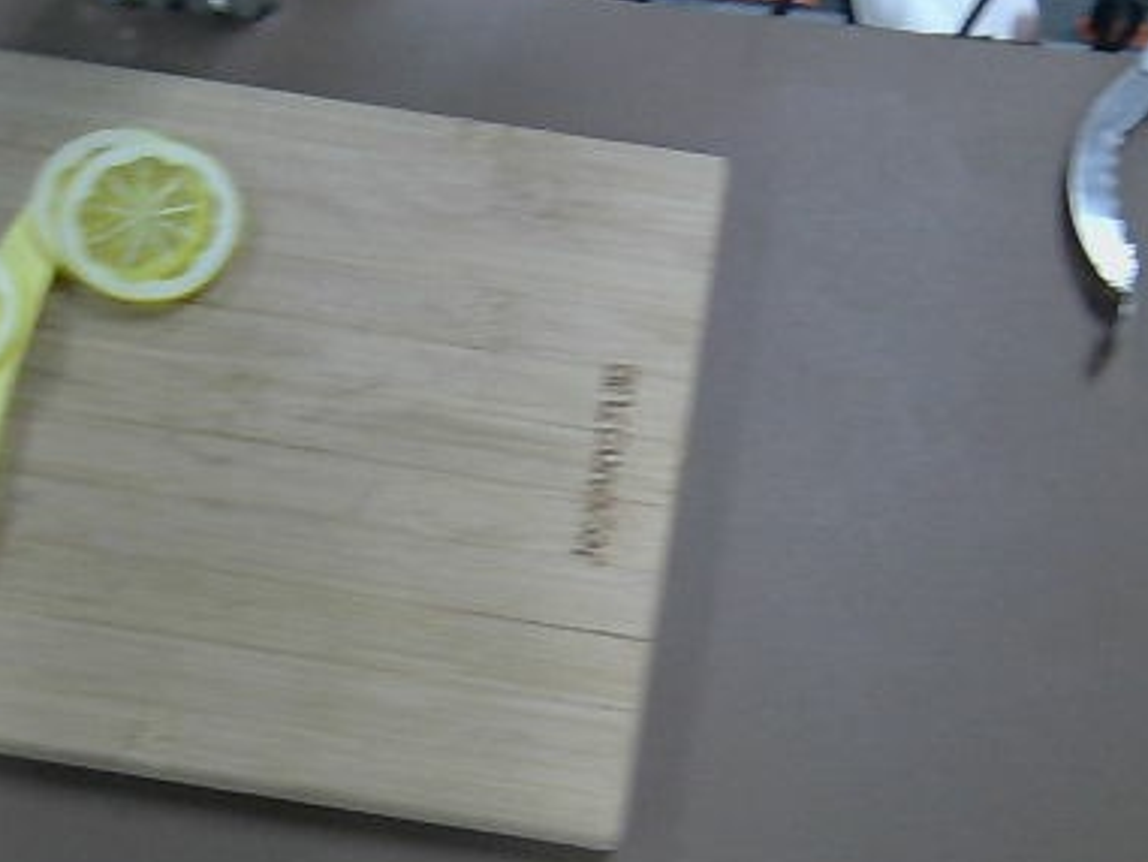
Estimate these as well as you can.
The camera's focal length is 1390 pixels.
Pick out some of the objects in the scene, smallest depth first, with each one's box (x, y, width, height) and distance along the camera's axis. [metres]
lemon slice: [54, 136, 190, 165], 0.458 m
lemon slice: [27, 127, 136, 132], 0.461 m

